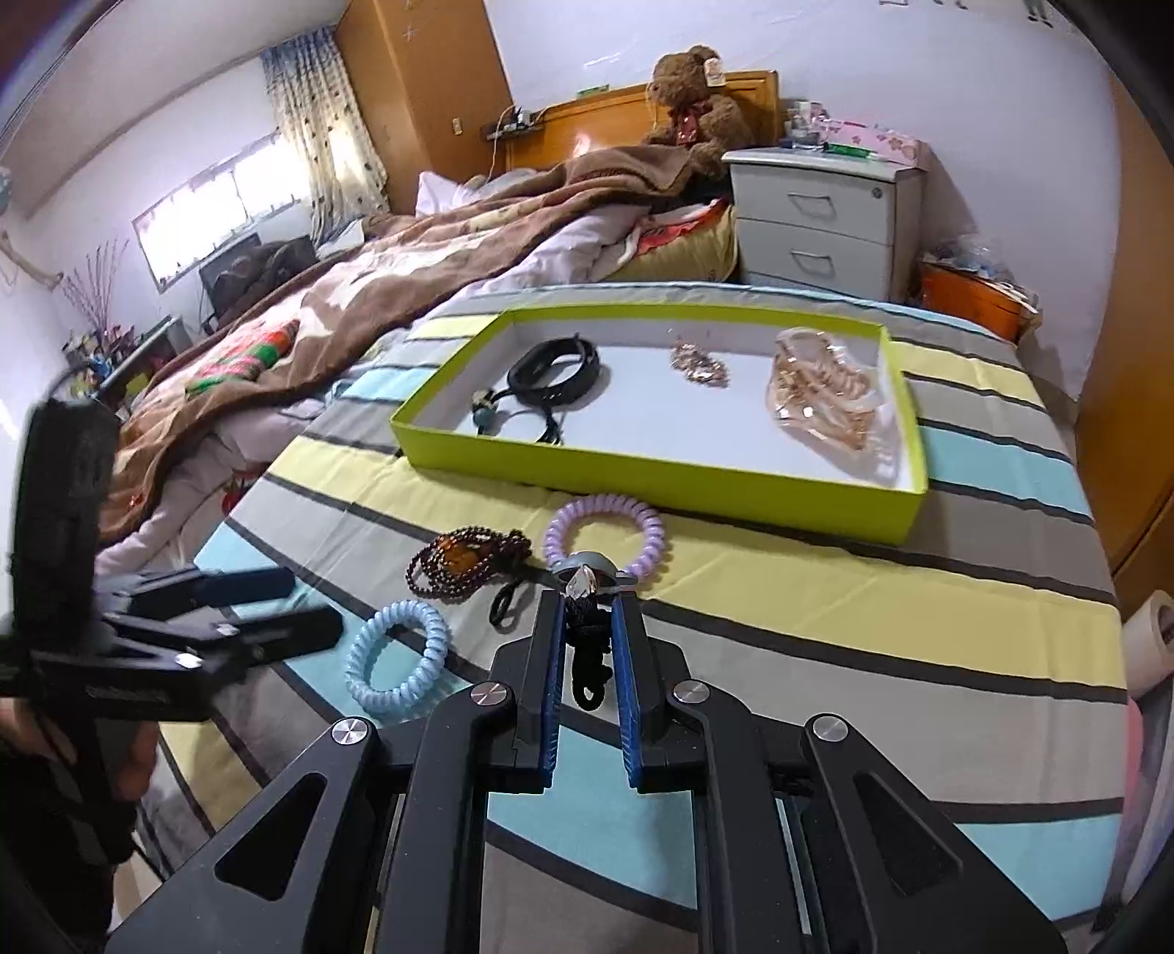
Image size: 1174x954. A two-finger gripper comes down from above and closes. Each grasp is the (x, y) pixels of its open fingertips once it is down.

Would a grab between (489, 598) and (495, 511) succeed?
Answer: Yes

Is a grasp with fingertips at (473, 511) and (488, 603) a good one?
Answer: Yes

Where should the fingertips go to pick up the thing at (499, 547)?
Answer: [[406, 550], [566, 561]]

